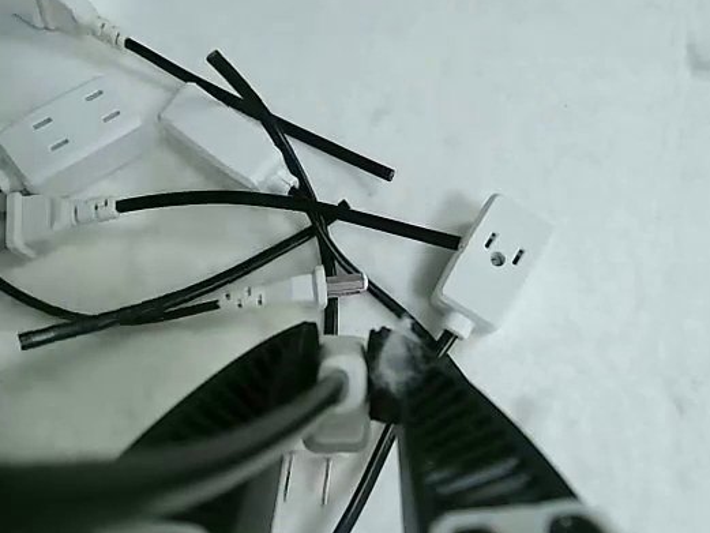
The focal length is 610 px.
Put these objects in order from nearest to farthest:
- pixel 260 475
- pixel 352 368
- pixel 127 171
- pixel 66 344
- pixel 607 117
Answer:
1. pixel 260 475
2. pixel 352 368
3. pixel 66 344
4. pixel 127 171
5. pixel 607 117

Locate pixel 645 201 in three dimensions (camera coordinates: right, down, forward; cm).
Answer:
(12.9, -2.9, 27.0)

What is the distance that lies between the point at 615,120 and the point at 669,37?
6.7 cm

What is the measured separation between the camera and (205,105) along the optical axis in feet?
0.75

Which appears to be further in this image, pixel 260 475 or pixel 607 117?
pixel 607 117

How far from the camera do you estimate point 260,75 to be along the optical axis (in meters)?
0.27

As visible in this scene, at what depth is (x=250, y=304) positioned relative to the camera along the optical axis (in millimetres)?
221

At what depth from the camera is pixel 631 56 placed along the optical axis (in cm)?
30.3

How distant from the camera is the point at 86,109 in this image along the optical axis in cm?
23.3

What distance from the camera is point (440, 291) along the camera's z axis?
22.5cm

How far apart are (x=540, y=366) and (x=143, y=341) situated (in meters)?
0.15

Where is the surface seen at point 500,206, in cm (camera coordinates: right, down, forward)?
(5.6, -2.3, 23.4)

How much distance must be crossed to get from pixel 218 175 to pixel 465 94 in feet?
0.39

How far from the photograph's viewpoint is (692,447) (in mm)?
231

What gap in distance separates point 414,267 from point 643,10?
198 mm

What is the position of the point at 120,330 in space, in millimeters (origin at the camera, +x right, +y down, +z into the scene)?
(-84, 23, 224)

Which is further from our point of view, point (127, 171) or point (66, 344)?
point (127, 171)

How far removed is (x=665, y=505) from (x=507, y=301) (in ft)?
0.30

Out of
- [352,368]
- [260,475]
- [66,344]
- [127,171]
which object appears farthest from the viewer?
[127,171]

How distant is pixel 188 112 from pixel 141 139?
0.03m

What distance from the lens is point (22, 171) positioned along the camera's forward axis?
8.71 inches

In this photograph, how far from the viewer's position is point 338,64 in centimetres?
28.1

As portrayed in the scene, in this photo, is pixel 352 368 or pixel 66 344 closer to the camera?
pixel 352 368
